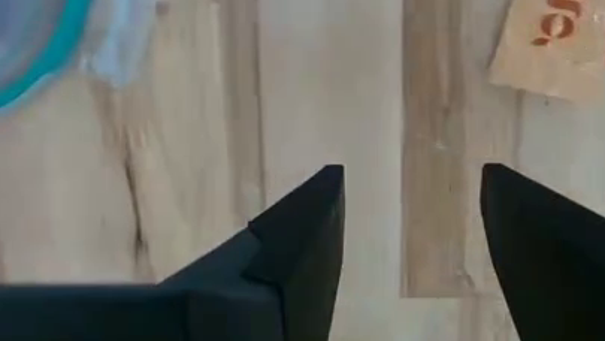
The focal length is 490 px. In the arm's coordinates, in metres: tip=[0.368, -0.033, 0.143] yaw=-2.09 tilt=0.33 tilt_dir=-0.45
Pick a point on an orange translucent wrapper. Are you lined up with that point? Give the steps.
Orange translucent wrapper: pixel (551, 57)
Where the gripper would land: (402, 138)
Gap right in the image ≈ 0.073 m
Gap up in the image ≈ 0.040 m
Image right, in the arm's axes = (cos(yaw), sin(yaw)) = (cos(-2.09), sin(-2.09)) = (-0.496, -0.868)
Image up, in the arm's axes = (-sin(yaw), cos(yaw)) = (0.868, -0.496)
Move = gap right × image right + gap up × image up = 0.073 × (-0.496, -0.868) + 0.040 × (0.868, -0.496) = (-0.001, -0.083) m
Target = tip + move = (0.368, -0.033) + (-0.001, -0.083) = (0.367, -0.116) m
Distance to move = √((-0.001)² + (-0.083)²) = 0.083 m
Lined up (within 0.02 m)? 0.083 ≥ 0.02, so no
